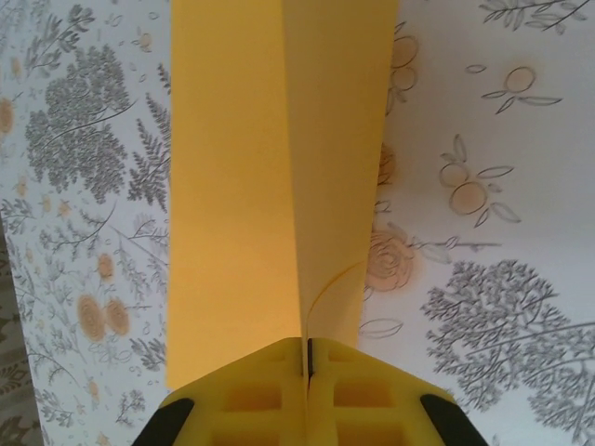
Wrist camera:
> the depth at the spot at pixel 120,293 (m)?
0.267 m.
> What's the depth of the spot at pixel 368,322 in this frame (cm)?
16.2 cm.
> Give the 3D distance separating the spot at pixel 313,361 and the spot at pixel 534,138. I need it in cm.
10.4 cm.
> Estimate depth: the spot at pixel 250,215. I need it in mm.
183 mm.
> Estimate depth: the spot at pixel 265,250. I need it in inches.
7.1 in.
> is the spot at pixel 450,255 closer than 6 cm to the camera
No.
